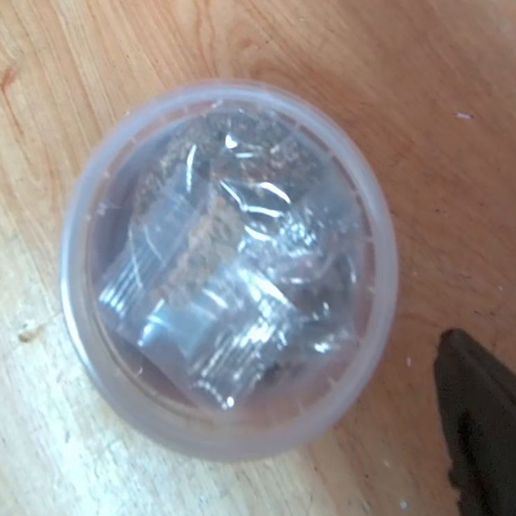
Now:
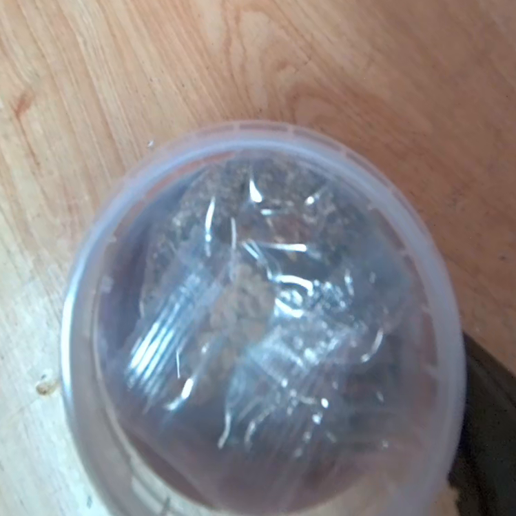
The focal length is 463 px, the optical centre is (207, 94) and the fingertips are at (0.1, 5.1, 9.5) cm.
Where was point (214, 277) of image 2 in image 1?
[194, 208]
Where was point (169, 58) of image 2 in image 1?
[144, 37]
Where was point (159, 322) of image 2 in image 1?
[145, 245]
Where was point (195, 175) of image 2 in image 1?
[179, 125]
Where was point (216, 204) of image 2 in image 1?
[197, 148]
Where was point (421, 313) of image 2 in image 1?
[366, 241]
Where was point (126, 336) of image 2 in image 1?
[115, 256]
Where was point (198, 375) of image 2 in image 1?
[178, 288]
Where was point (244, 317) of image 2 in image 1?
[218, 241]
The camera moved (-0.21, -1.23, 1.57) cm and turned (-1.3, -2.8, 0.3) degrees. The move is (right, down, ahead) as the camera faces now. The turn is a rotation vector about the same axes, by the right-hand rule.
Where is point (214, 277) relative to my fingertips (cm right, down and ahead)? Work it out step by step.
Same point in image 1: (194, 208)
Lens distortion: small
With the camera's turn undone = (194, 208) rotated by (1.3, 2.8, -0.3) degrees = (217, 197)
Parallax in y = 197 - 277 = -80 px
Pixels from centre = 197 - 94 = 103 px
Depth = (focal length * move down - pixels from centre * move ahead) / parallax = (463 * (-1.23) - 103 * 1.57) / (-80) = (-569.49 - 161.71) / (-80) = -731.2 / (-80) = 9.1 cm
Right of the camera ≈ 0.1 cm
Down from the camera ≈ 3.4 cm
From the fingertips = (right, down, depth) - fingertips = (0.1, 3.4, 9.1) - (0.1, 5.1, 9.5) = (0.0, -1.7, -0.4) cm
Between the fingers? maybe
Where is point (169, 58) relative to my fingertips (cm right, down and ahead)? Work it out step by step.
Same point in image 1: (144, 37)
Lens distortion: small
With the camera's turn undone = (144, 37) rotated by (1.3, 2.8, -0.3) degrees = (166, 27)
Parallax in y = 27 - 58 = -31 px
Pixels from centre = 27 - 94 = -67 px
Depth = (focal length * move down - pixels from centre * move ahead) / parallax = (463 * (-1.23) - (-67) * 1.57) / (-31) = (-569.49 - (-105.19)) / (-31) = -464.3 / (-31) = 15.0 cm
Right of the camera = (x - centre x) * depth / focal length = (169 - 207) * 15.0 / 463 = -1.2 cm
Down from the camera = (y - centre y) * depth / focal length = (58 - 94) * 15.0 / 463 = -1.2 cm
From the fingertips = (right, down, depth) - fingertips = (-1.2, -1.2, 15.0) - (0.1, 5.1, 9.5) = (-1.3, -6.3, 5.5) cm
Between the fingers? no
